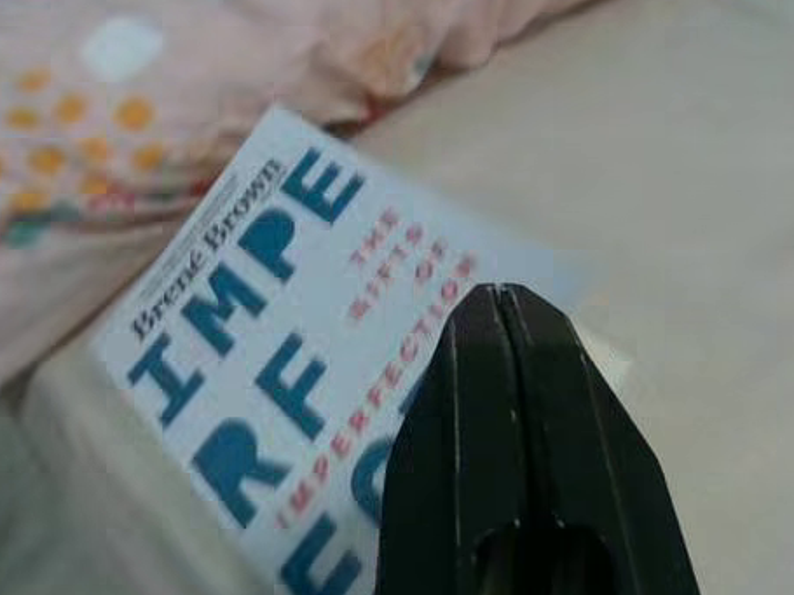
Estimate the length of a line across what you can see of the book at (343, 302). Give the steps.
Physical span ≈ 14.4 cm
Edges: (215, 516), (414, 185)
Apparent span = √((414 − 215)² + (516 − 185)²) = 386 px
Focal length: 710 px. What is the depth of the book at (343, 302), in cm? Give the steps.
Distance = focal length × physical span ÷ apparent span = 710 × 14.4 ÷ 386 = 26.5 cm
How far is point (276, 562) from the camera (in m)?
0.233
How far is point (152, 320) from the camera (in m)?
0.316
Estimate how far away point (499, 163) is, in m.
0.412
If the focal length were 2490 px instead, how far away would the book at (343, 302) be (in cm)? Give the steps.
Distance = focal length × physical span ÷ apparent span = 2490 × 14.4 ÷ 386 = 92.9 cm
